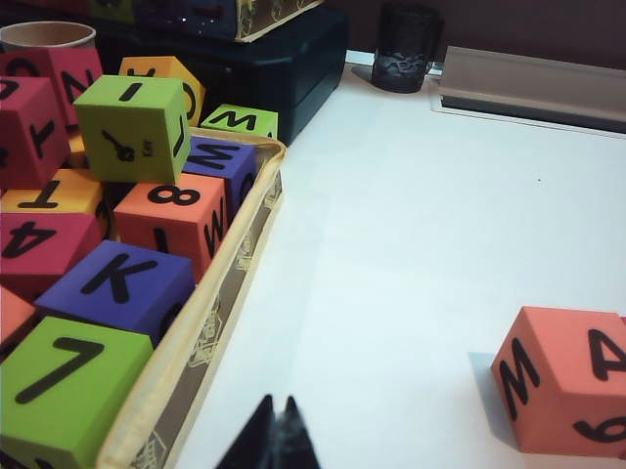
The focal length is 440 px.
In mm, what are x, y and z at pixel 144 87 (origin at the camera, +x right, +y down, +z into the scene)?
(-107, -90, 270)

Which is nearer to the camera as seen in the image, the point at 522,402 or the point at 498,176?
the point at 522,402

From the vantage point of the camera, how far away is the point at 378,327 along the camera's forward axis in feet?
0.901

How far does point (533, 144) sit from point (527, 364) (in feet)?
1.191

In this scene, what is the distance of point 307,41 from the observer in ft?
1.421

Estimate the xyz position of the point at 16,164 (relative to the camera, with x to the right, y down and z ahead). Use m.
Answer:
(-0.175, -0.041, 0.255)

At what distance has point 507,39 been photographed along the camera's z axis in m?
0.625

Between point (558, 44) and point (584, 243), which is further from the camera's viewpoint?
point (558, 44)

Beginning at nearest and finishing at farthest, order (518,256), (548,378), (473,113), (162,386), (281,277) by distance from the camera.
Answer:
(162,386), (548,378), (281,277), (518,256), (473,113)

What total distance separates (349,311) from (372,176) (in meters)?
0.180

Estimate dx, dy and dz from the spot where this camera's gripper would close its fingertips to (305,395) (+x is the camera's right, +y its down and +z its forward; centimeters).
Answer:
(0.1, 4.6, 13.9)

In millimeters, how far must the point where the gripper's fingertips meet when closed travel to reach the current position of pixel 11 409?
114

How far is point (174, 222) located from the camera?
252 mm

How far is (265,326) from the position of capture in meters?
0.268

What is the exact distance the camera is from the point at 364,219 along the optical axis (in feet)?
1.204

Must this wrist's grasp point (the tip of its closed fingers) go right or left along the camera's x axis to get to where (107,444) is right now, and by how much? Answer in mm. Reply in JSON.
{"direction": "left", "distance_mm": 63}

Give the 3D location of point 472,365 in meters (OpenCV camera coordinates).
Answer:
(0.088, 0.075, 0.258)

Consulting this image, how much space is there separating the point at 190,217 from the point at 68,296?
76 mm

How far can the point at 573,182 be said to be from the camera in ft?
1.467

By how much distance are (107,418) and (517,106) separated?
0.620 metres

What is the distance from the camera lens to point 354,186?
0.408 meters

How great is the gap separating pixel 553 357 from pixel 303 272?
0.524 feet

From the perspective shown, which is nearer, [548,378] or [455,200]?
[548,378]

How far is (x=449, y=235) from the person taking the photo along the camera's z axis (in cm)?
35.7

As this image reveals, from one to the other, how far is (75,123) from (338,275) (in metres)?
0.212

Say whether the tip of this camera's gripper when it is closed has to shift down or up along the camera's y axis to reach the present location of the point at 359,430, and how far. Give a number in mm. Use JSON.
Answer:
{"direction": "down", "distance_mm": 58}

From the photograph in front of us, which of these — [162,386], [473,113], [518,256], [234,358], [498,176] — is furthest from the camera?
[473,113]
